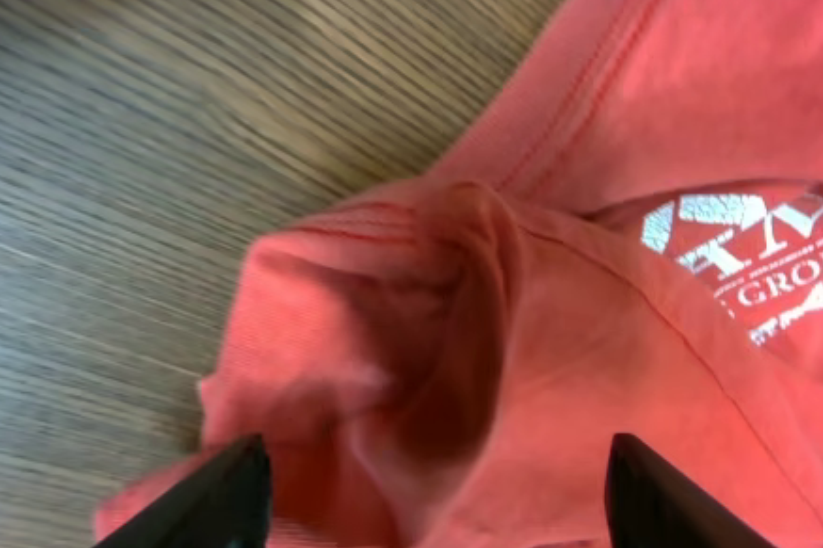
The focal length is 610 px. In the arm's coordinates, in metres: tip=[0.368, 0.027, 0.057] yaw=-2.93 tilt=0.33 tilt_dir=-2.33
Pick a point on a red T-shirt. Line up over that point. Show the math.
Red T-shirt: pixel (709, 258)
Spot straight below the gripper: (373, 319)
Gap right in the picture ~ 0.092 m
Gap up in the picture ~ 0.011 m
Picture right, in the arm's axes = (cos(yaw), sin(yaw)) = (cos(-2.93), sin(-2.93)) = (-0.978, -0.210)
Picture up, in the arm's axes = (-sin(yaw), cos(yaw)) = (0.210, -0.978)
Move = gap right * picture right + gap up * picture up = 0.092 * (-0.978, -0.210) + 0.011 * (0.210, -0.978) = (-0.088, -0.030) m
New position = tip + move = (0.368, 0.027) + (-0.088, -0.030) = (0.280, -0.003) m
Distance to move = sqrt((-0.088)**2 + (-0.030)**2) = 0.093 m
Lined up already (within 0.02 m)? 0.093 >= 0.02, so no
